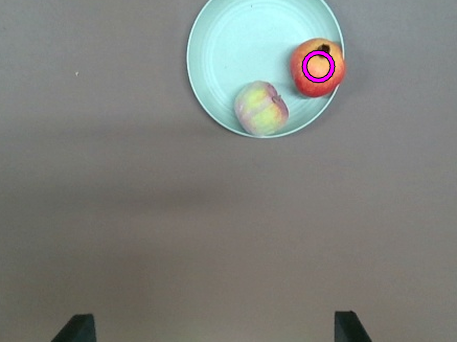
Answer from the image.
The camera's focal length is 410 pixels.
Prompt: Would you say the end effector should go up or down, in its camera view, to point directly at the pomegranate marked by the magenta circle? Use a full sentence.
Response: To line up on the pomegranate marked by the magenta circle, the camera view shows the gripper should go up.

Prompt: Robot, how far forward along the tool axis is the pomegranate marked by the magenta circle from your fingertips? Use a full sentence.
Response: Moving straight along its axis, the tool tip reaches the level of the pomegranate marked by the magenta circle after 37.8 cm.

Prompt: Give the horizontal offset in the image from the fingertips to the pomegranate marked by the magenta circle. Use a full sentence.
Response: The left/right displacement of the pomegranate marked by the magenta circle relative to the tool tip is 11.3 cm to the right.

